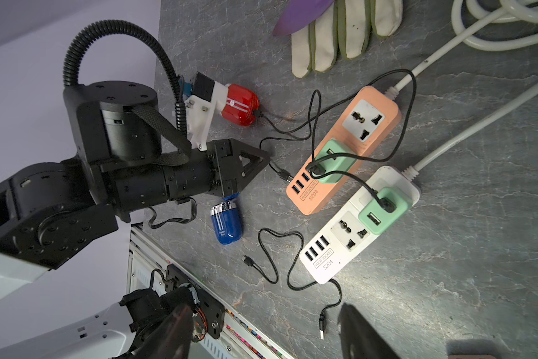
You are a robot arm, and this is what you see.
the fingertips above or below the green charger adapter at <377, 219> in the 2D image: Below.
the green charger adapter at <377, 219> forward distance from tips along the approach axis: 5 inches.
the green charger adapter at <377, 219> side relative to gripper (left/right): Right.
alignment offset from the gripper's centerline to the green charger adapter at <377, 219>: Right 4 inches, down 1 inch.
